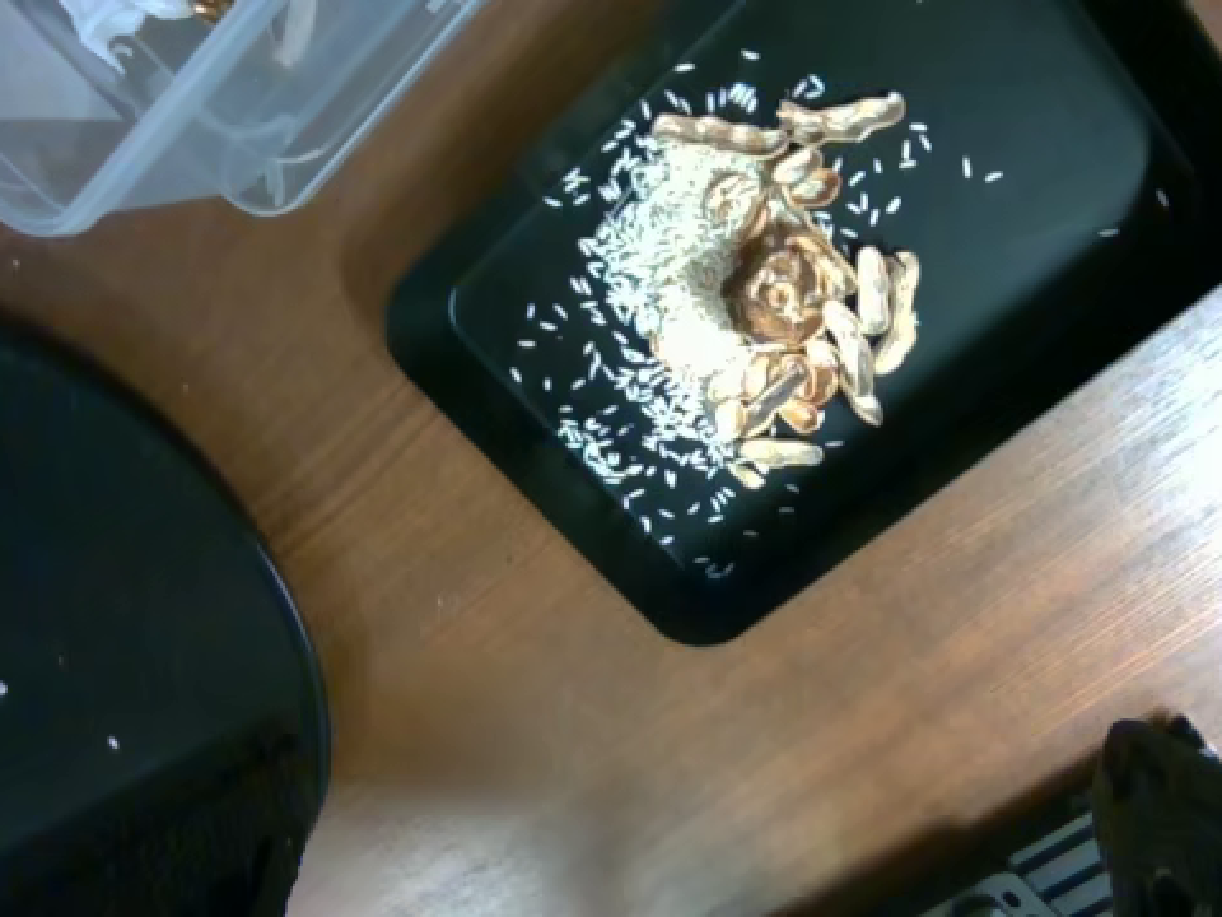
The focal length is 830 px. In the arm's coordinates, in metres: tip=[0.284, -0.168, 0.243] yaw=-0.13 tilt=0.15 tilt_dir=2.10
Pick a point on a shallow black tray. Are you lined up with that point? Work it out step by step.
Shallow black tray: at (1088, 100)
Spot straight below the gripper: (756, 356)
Error right in the picture: about 0.113 m
Error up in the picture: about 0.092 m
Picture right, in the arm's axes = (cos(yaw), sin(yaw)) = (cos(-0.13), sin(-0.13)) = (0.992, -0.130)
Picture up, in the arm's axes = (-sin(yaw), cos(yaw)) = (0.130, 0.992)
Move = error right * picture right + error up * picture up = 0.113 * (0.992, -0.130) + 0.092 * (0.130, 0.992) = (0.124, 0.077) m
Target = tip + move = (0.284, -0.168) + (0.124, 0.077) = (0.408, -0.091) m
Distance to move = sqrt(0.124^2 + 0.077^2) = 0.146 m
Lined up (within 0.02 m)? 0.146 >= 0.02, so no
